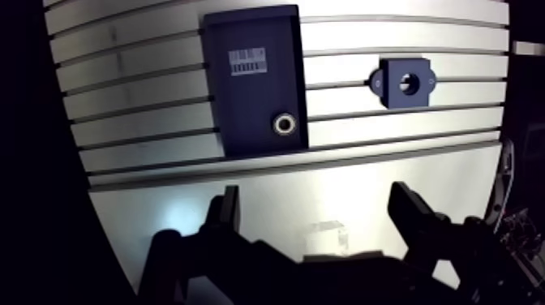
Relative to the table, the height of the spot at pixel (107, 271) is 15 millimetres.
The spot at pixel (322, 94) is 0 millimetres above the table.
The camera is 449 millimetres above the table.
